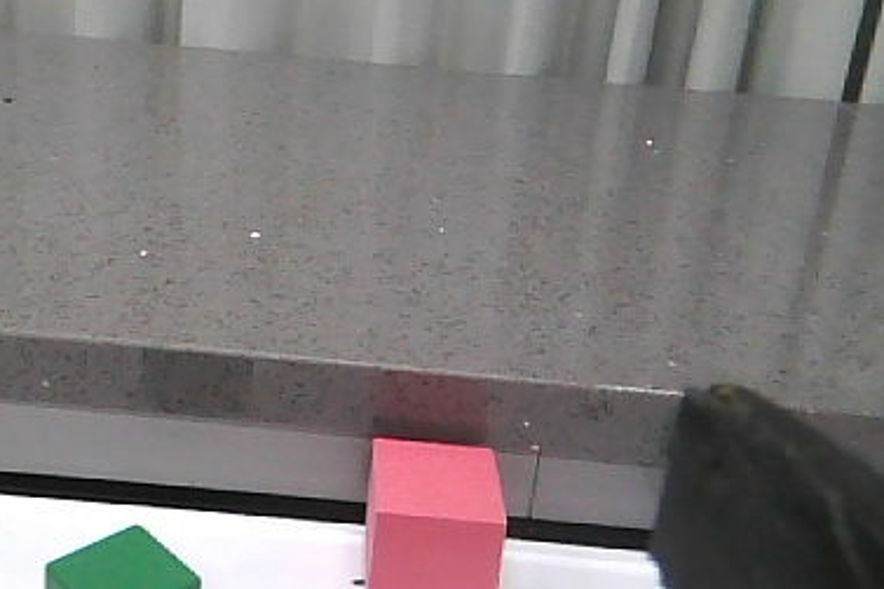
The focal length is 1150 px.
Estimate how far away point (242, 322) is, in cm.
60.8
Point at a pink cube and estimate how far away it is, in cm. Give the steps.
Pixel: (434, 510)
Edge pixels: (368, 528), (503, 540)
Size in the image = √((503 − 368)² + (540 − 528)²) = 136 px
True size ≈ 6.1 cm
Depth = focal length × true size ÷ size in the image = 1150 × 6.1 ÷ 136 = 51.6 cm
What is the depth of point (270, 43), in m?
1.191
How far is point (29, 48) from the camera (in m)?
1.122
